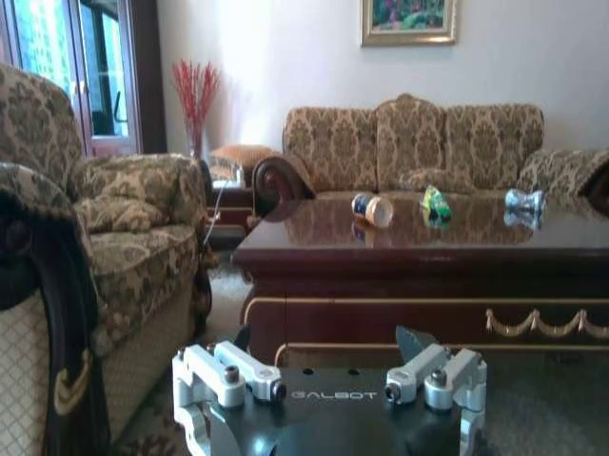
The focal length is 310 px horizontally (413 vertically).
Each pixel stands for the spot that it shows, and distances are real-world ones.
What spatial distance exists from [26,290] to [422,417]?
85.1 centimetres

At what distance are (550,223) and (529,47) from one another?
7.800 ft

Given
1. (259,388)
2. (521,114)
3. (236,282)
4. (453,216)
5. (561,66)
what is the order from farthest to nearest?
(561,66), (521,114), (236,282), (453,216), (259,388)

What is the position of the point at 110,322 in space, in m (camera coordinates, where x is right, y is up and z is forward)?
(-0.541, -0.192, 0.834)

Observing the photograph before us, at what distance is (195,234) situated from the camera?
1.35 meters

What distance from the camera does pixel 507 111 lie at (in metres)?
2.45

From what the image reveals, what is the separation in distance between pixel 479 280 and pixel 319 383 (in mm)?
738

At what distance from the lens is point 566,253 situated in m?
0.72

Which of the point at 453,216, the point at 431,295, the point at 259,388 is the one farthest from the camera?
the point at 453,216

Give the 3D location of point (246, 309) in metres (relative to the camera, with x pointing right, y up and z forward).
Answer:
(-0.162, -0.157, 0.806)

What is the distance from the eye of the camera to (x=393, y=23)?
268.3 cm

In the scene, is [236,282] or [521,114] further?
[521,114]

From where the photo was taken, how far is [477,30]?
2.66 m

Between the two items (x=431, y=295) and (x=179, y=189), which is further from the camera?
(x=179, y=189)

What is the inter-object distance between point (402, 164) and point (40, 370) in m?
2.33

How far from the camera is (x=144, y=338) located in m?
1.07

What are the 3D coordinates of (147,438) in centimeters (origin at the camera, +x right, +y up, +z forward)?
(-54.2, -52.7, 102.2)

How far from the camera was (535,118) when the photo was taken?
2.42 m

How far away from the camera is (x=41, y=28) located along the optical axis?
2.46m

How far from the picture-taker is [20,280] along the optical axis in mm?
643

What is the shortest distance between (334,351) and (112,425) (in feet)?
2.32

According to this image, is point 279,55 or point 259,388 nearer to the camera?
point 259,388

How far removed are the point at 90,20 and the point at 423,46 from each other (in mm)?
2754
